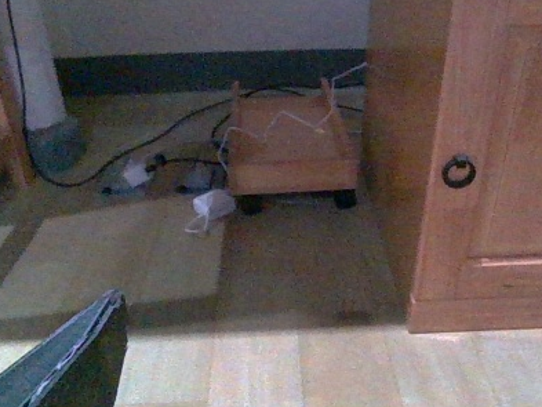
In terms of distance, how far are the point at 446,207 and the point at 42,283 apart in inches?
27.02

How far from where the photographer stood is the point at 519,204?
70.6 centimetres

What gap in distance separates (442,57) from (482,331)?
0.43 m

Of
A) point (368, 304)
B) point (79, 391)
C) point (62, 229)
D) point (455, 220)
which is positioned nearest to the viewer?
point (79, 391)

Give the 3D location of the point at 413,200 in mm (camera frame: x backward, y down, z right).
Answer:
(-758, -4, 198)

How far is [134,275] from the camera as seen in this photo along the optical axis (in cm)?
97.4

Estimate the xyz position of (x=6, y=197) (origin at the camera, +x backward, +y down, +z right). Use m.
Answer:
(-1.229, -0.013, -0.578)

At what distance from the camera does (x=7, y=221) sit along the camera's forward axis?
1145mm

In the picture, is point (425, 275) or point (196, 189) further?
point (196, 189)

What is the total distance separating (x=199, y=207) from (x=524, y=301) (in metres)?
0.63

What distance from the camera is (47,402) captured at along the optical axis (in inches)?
3.01

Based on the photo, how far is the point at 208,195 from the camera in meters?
1.15

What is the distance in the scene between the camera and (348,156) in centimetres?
110.8

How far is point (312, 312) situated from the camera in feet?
2.87

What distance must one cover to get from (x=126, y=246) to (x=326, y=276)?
1.257 ft

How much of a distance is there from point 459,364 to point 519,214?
0.750 ft

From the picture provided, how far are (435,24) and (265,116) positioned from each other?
30.34 inches

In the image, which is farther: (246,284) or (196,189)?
(196,189)

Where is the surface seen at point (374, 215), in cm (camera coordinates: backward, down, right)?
(-109.5, 2.5, 20.8)

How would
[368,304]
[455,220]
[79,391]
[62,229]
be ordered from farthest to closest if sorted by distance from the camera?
[62,229] → [368,304] → [455,220] → [79,391]

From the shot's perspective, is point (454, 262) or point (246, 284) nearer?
point (454, 262)

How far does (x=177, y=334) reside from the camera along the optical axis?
849 millimetres

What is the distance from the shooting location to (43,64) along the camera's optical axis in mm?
1238
